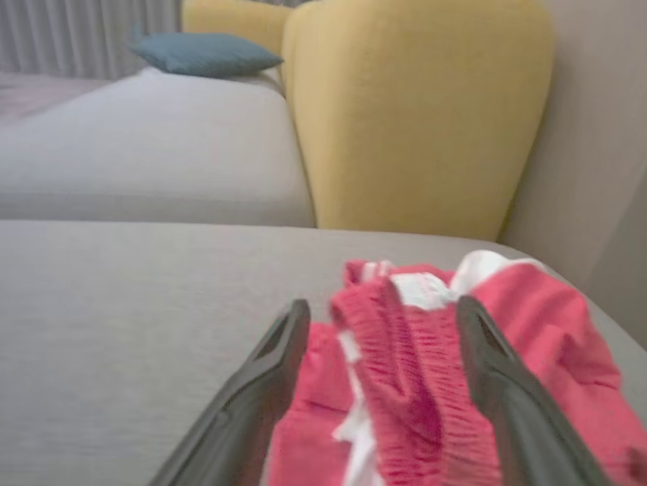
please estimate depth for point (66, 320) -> Roughly 0.252 m.
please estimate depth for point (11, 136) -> Roughly 0.662 m.
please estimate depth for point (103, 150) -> Roughly 0.628 m.
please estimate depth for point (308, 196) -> Roughly 0.676 m.
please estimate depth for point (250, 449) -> Roughly 0.067 m.
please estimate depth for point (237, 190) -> Roughly 0.595 m.
